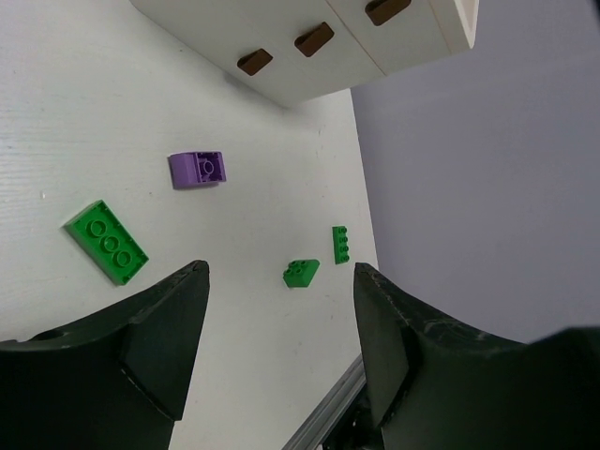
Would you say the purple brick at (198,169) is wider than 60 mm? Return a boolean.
false

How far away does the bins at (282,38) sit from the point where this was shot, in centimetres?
36.9 cm

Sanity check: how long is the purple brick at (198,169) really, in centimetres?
5.4 cm

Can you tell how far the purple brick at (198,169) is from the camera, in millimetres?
356 mm

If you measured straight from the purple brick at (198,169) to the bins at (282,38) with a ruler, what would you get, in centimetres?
15.7 cm

